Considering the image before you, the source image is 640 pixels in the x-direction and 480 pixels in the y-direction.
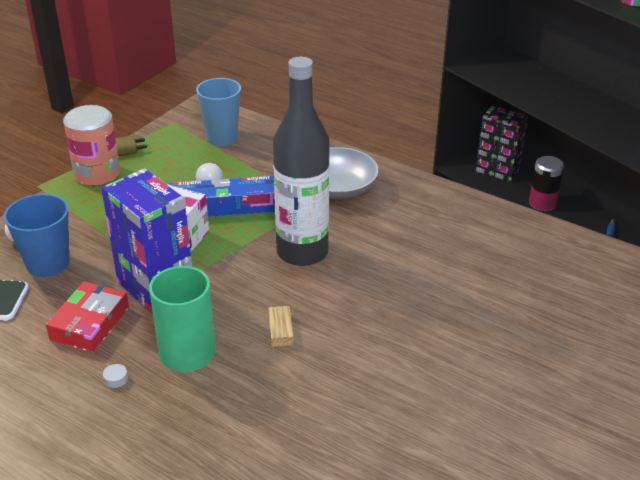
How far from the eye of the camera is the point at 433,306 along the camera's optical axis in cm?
124.0

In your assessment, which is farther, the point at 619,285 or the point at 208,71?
the point at 208,71

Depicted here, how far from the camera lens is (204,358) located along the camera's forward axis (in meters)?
1.14

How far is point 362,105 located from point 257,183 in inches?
73.88

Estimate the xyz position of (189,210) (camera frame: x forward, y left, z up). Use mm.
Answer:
(1296, 185, 42)

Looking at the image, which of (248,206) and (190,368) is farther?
(248,206)

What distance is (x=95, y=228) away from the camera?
1374 mm

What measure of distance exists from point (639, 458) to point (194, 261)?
646mm

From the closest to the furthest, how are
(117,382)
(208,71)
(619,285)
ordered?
(117,382)
(619,285)
(208,71)

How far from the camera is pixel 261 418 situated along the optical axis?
3.552ft

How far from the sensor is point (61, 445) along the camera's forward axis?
1.05m

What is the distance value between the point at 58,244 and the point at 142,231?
18.5 cm

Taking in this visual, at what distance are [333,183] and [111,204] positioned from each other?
412 millimetres

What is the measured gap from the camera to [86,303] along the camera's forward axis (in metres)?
1.20

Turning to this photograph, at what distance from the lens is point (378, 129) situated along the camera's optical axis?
309.8 cm

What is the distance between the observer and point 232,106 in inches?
59.56

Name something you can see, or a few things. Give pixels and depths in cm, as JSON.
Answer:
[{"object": "box", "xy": [87, 316], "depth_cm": 118.0}, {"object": "cup", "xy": [220, 109], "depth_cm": 150.6}]

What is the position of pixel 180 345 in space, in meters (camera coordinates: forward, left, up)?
(1.114, 0.170, -0.128)
